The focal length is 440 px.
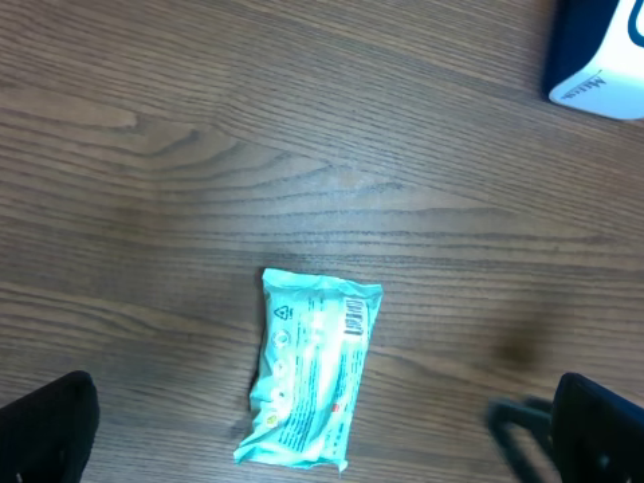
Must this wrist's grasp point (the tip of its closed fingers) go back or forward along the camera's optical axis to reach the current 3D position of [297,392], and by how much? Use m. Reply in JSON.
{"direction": "forward", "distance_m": 0.190}

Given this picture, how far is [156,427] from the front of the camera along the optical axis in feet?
0.953

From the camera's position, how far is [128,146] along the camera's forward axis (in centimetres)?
28.1

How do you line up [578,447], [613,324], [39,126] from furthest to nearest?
[613,324]
[39,126]
[578,447]

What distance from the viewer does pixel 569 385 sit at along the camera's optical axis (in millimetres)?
86

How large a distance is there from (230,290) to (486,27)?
271 mm

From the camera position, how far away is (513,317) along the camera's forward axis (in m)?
0.339

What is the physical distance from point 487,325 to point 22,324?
1.064 feet

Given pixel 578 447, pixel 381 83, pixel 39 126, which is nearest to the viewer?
pixel 578 447

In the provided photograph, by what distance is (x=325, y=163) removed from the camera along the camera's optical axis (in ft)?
1.006

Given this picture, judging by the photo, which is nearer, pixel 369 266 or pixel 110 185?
pixel 110 185

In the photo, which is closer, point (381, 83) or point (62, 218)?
point (62, 218)

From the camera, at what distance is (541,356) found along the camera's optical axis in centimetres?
34.6

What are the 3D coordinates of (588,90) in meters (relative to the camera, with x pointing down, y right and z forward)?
(-0.108, 0.191, 0.311)

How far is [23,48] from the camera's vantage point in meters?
0.268

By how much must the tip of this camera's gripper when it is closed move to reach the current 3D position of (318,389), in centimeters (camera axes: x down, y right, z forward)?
(6.3, -0.1, 19.0)

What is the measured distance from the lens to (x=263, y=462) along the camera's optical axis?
0.931 ft

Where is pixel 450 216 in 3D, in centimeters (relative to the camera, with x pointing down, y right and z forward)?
(-1.9, 9.6, 32.6)

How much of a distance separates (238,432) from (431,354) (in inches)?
5.93

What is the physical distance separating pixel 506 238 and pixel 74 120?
315mm

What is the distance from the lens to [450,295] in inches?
12.93

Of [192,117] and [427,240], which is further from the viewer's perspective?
[427,240]

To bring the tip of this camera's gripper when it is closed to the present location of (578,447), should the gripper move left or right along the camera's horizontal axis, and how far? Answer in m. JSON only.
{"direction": "right", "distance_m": 0.049}

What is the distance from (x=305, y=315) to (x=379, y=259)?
0.071 meters

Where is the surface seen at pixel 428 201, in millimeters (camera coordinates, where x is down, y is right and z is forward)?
(-29, 79, 323)

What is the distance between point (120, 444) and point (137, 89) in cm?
23.5

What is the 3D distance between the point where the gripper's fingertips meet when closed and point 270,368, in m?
0.198
